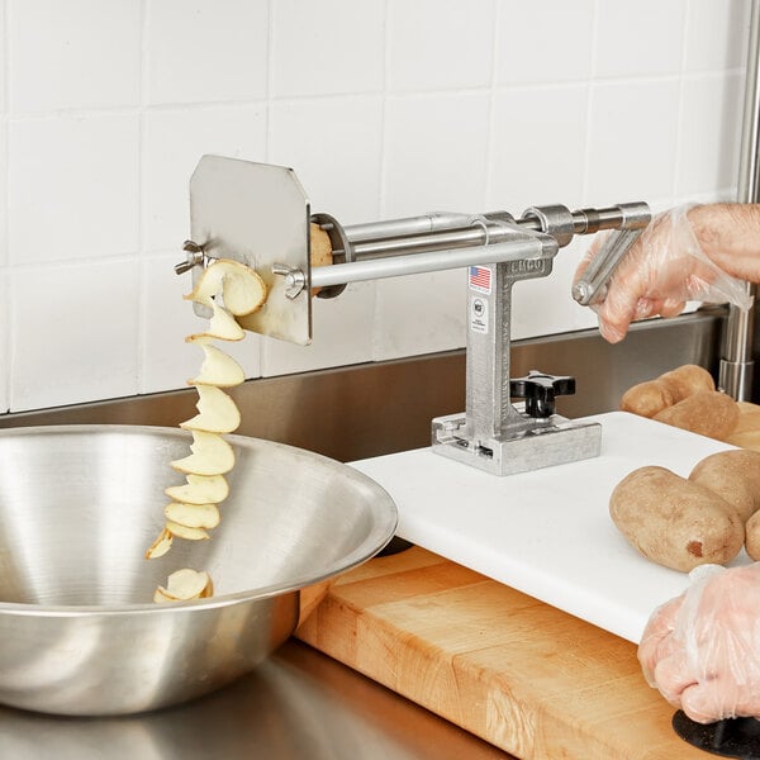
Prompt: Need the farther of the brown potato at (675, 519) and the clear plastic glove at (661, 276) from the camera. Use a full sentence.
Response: Of the brown potato at (675, 519) and the clear plastic glove at (661, 276), the more remote from the camera is the clear plastic glove.

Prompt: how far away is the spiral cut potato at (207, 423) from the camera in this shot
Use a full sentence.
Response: The range from the camera to the spiral cut potato at (207, 423) is 2.08 m.

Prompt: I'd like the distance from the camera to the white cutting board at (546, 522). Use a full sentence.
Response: The white cutting board at (546, 522) appears at a camera distance of 2.19 m.

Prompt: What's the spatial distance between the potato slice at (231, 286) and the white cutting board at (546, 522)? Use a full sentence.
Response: Going straight from the potato slice at (231, 286) to the white cutting board at (546, 522) covers 0.36 m.

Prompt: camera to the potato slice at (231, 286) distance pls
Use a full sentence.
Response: From where the picture was taken, the potato slice at (231, 286) is about 2.09 m away.

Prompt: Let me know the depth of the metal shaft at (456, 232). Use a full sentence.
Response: The camera is separated from the metal shaft at (456, 232) by 2.25 m.

